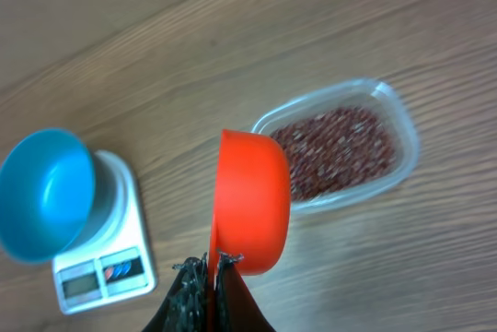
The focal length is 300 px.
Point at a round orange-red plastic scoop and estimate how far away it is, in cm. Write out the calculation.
Pixel: (252, 189)
Endpoints: (214, 204), (289, 211)
Apparent size = √((289 - 214)² + (211 - 204)²) = 75 px
Real size ≈ 2.7 cm
Distance from the camera = focal length · real size / apparent size = 300 · 2.7 / 75 = 10.8 cm
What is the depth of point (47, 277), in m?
0.464
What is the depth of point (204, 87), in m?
0.448
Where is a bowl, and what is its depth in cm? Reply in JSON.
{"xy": [46, 181], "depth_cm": 43.9}
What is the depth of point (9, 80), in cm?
57.6
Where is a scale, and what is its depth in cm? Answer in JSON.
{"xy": [103, 270], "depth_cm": 41.3}
